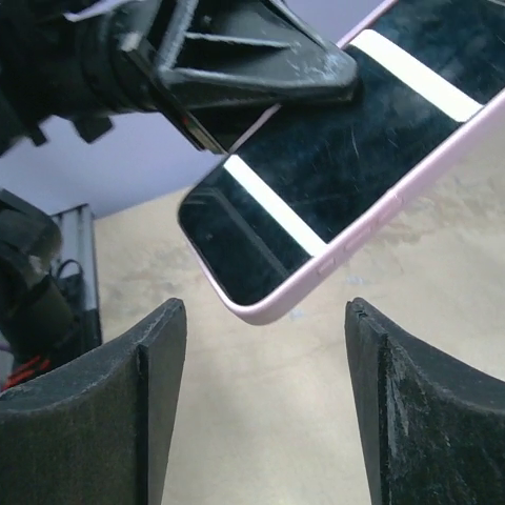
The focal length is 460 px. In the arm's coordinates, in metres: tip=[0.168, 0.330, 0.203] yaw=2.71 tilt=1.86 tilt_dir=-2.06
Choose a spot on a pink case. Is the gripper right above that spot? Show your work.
Pink case: at (260, 315)
Going straight down, the gripper lands at: (267, 314)
Error right in the image ~ -0.004 m
Error up in the image ~ 0.004 m
Image right, in the arm's axes = (cos(yaw), sin(yaw)) = (cos(2.71), sin(2.71)) = (-0.908, 0.418)
Image up, in the arm's axes = (-sin(yaw), cos(yaw)) = (-0.418, -0.908)
Move = error right * image right + error up * image up = -0.004 * (-0.908, 0.418) + 0.004 * (-0.418, -0.908) = (0.002, -0.005) m
New position = tip + move = (0.168, 0.330) + (0.002, -0.005) = (0.170, 0.325) m
Distance to move = sqrt(0.002**2 + (-0.005)**2) = 0.005 m
Lined up (within 0.02 m)? 0.005 < 0.02, so yes
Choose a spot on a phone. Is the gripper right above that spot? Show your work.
Phone: at (325, 168)
Going straight down, the gripper lands at: (267, 314)
Error right in the image ~ 0.027 m
Error up in the image ~ 0.042 m
Image right, in the arm's axes = (cos(yaw), sin(yaw)) = (cos(2.71), sin(2.71)) = (-0.908, 0.418)
Image up, in the arm's axes = (-sin(yaw), cos(yaw)) = (-0.418, -0.908)
Move = error right * image right + error up * image up = 0.027 * (-0.908, 0.418) + 0.042 * (-0.418, -0.908) = (-0.042, -0.027) m
New position = tip + move = (0.168, 0.330) + (-0.042, -0.027) = (0.126, 0.303) m
Distance to move = sqrt((-0.042)**2 + (-0.027)**2) = 0.050 m
Lined up (within 0.02 m)? 0.050 >= 0.02, so no
